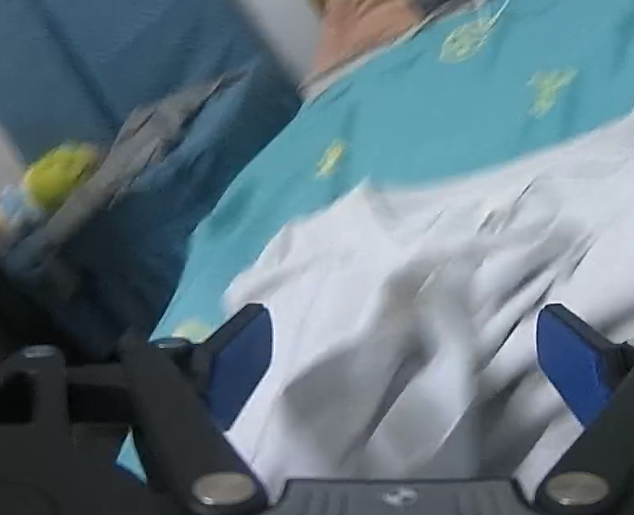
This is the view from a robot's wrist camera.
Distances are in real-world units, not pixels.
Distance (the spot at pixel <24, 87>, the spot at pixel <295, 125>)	85.2 cm
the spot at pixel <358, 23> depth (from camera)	71.1 cm
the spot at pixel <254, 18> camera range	110.9 cm
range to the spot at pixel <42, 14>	110.9 cm
